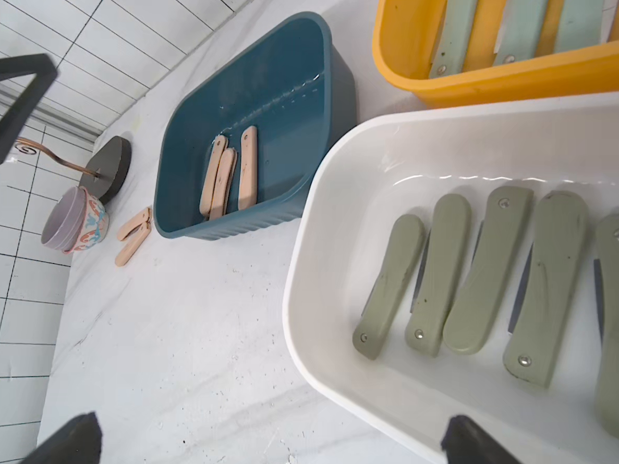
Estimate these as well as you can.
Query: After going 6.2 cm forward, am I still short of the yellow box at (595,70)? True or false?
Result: True
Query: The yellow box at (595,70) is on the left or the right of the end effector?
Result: Right
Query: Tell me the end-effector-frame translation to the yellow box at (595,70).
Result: Right: 14.9 cm, up: 7.9 cm, forward: 11.4 cm
